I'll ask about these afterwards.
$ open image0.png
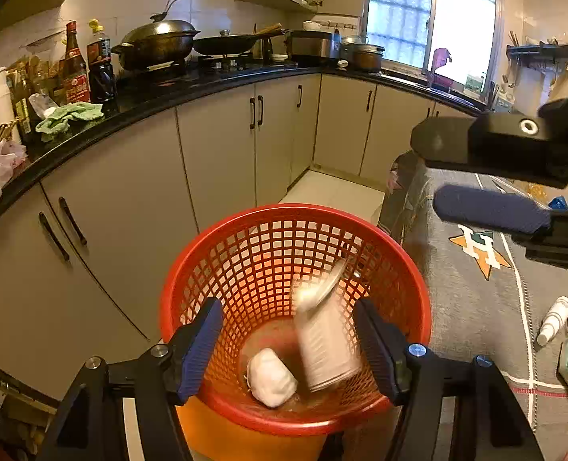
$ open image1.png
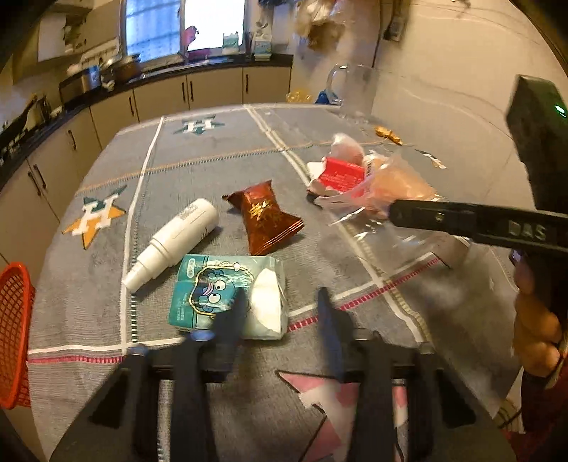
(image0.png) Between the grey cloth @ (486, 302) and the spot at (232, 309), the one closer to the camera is the grey cloth @ (486, 302).
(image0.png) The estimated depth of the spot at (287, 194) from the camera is 154.2 centimeters.
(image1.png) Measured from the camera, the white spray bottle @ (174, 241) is 15.2 centimeters away.
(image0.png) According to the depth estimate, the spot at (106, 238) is 47.7 centimeters from the camera.
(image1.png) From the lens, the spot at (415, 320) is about 14.2 centimeters away.
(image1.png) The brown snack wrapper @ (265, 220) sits 17.3 centimeters from the camera.
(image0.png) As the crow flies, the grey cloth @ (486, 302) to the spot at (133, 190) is 68.5 centimeters.
